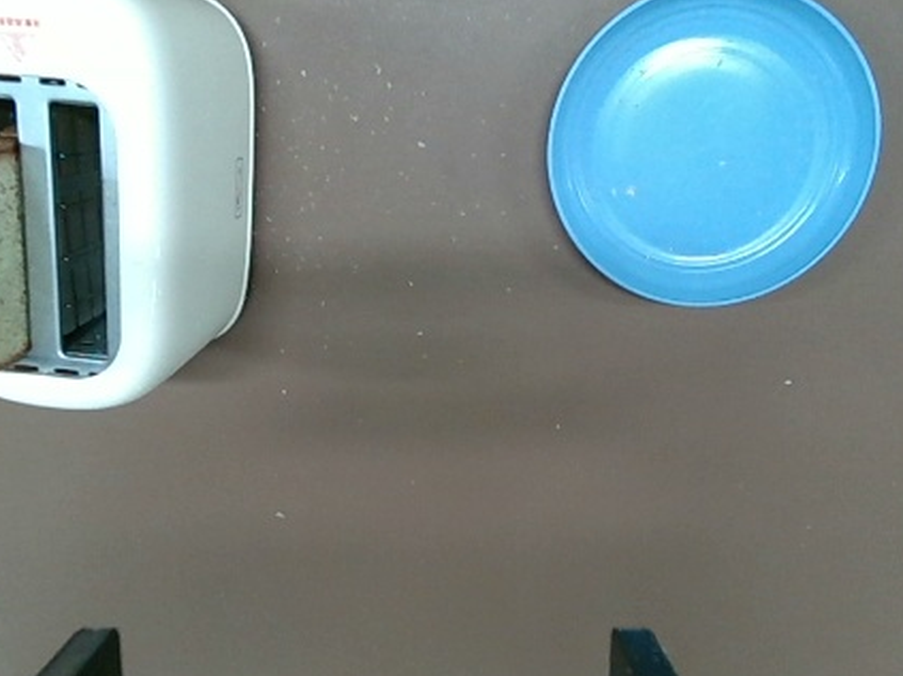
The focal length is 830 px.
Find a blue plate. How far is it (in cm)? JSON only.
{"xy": [716, 122], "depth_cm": 51.4}
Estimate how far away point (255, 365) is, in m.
0.593
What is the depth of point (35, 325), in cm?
42.2
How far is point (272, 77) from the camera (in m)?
0.531
